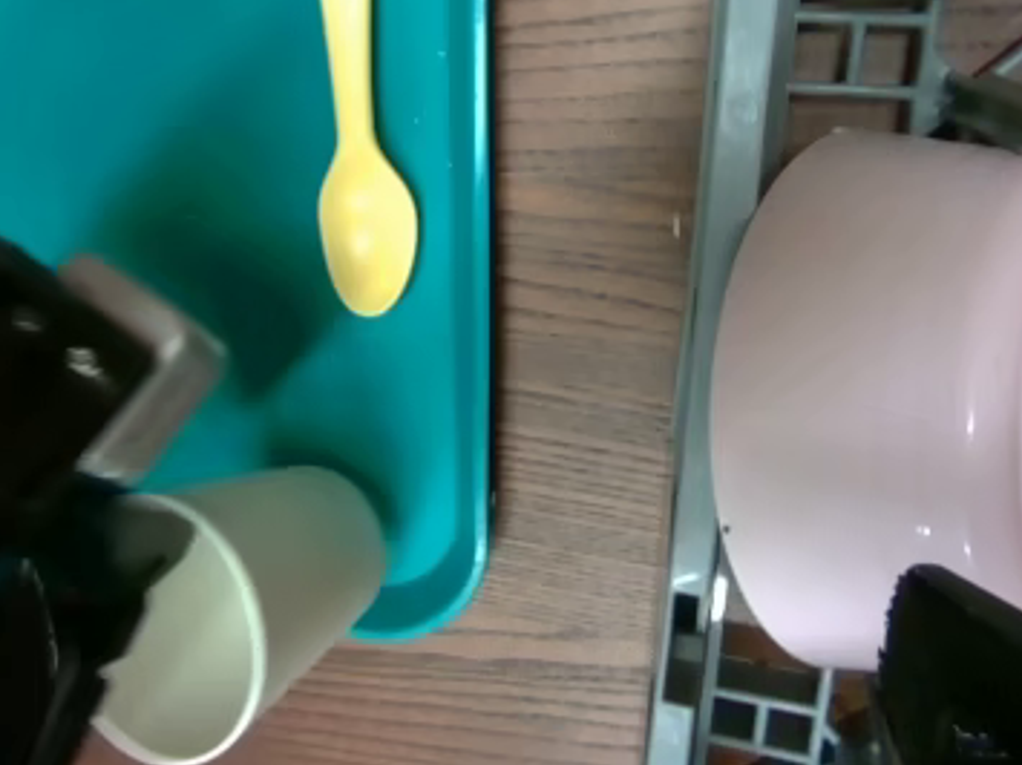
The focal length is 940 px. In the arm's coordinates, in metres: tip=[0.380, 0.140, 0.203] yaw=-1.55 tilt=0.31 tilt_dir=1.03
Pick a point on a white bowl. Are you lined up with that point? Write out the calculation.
White bowl: pixel (942, 406)
Spot straight below the gripper: (646, 217)
Error right in the image ~ 0.059 m
Error up in the image ~ -0.001 m
Image right, in the arm's axes = (cos(yaw), sin(yaw)) = (cos(-1.55), sin(-1.55)) = (0.021, -1.000)
Image up, in the arm's axes = (-sin(yaw), cos(yaw)) = (1.000, 0.021)
Move = error right * image right + error up * image up = 0.059 * (0.021, -1.000) + (-0.001) * (1.000, 0.021) = (0.000, -0.059) m
New position = tip + move = (0.380, 0.140) + (0.000, -0.059) = (0.380, 0.081) m
Length of the move = sqrt(0.000**2 + (-0.059)**2) = 0.059 m
Lined up (within 0.02 m)? 0.059 >= 0.02, so no
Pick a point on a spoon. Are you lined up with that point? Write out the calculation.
Spoon: pixel (367, 202)
Spot straight below the gripper: (646, 217)
Error right in the image ~ -0.088 m
Error up in the image ~ 0.002 m
Image right, in the arm's axes = (cos(yaw), sin(yaw)) = (cos(-1.55), sin(-1.55)) = (0.021, -1.000)
Image up, in the arm's axes = (-sin(yaw), cos(yaw)) = (1.000, 0.021)
Move = error right * image right + error up * image up = -0.088 * (0.021, -1.000) + 0.002 * (1.000, 0.021) = (0.000, 0.088) m
New position = tip + move = (0.380, 0.140) + (0.000, 0.088) = (0.380, 0.228) m
Length of the move = sqrt(0.000**2 + 0.088**2) = 0.088 m
Lined up (within 0.02 m)? 0.088 >= 0.02, so no
